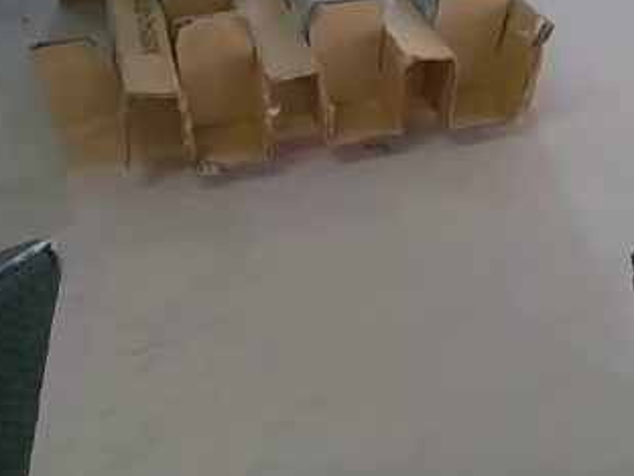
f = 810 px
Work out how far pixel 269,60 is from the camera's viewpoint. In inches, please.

10.1 inches.

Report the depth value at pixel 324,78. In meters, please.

0.273 meters.

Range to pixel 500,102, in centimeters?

29.3 centimeters.

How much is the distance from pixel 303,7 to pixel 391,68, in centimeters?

3.6 centimeters.

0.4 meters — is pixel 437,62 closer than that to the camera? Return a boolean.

True

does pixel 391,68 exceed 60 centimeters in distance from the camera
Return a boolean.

False

